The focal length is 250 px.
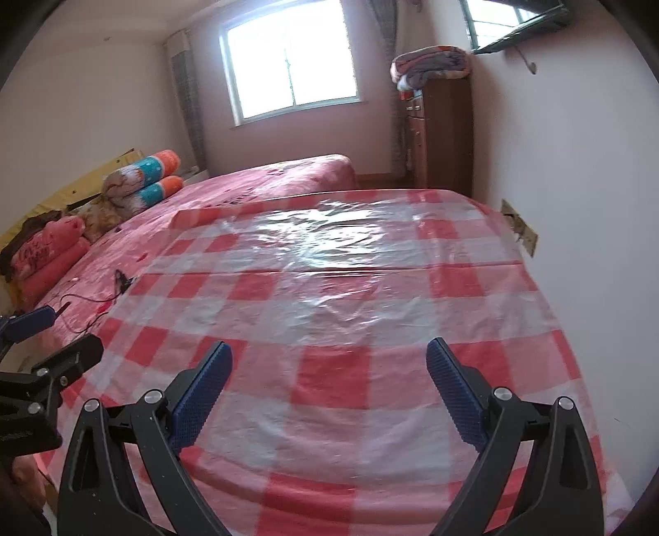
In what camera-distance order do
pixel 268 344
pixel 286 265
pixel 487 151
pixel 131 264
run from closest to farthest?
pixel 268 344 → pixel 286 265 → pixel 131 264 → pixel 487 151

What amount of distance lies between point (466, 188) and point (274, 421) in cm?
163.2

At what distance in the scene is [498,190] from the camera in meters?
0.97

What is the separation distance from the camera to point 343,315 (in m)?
0.23

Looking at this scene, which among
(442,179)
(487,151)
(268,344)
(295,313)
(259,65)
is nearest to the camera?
(268,344)

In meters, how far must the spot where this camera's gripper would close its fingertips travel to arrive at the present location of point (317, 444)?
0.08

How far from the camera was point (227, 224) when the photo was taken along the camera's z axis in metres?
0.47

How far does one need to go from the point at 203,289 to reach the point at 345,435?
255 mm

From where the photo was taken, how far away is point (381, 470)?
12.0 centimetres

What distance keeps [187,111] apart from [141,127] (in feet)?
1.97

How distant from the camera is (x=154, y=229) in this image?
0.97m

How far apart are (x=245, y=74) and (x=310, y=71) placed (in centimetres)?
77.9

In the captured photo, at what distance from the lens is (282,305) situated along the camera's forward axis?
0.846 ft

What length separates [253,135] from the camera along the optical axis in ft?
8.02

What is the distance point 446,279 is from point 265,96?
2.96 metres

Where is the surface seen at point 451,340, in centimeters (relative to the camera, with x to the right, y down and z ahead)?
(9.9, 5.6, 18.9)

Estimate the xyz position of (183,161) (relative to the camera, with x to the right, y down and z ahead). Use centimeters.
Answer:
(-180.6, -136.6, 250.0)

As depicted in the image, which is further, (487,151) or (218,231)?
(487,151)

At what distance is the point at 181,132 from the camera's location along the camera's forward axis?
2373 millimetres

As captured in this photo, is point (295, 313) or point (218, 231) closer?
point (295, 313)

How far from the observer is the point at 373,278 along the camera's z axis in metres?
0.27

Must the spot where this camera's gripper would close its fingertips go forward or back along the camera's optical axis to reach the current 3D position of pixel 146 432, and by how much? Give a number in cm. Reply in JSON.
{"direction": "back", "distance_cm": 8.3}

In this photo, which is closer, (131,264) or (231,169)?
(131,264)

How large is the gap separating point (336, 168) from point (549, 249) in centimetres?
111.9

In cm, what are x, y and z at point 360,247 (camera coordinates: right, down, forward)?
(3.6, -3.2, 32.3)

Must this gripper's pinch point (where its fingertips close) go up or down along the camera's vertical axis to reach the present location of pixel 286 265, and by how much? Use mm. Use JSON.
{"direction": "up", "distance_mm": 46}

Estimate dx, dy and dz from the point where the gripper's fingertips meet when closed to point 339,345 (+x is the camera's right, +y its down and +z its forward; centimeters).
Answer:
(0.5, 2.4, 7.8)
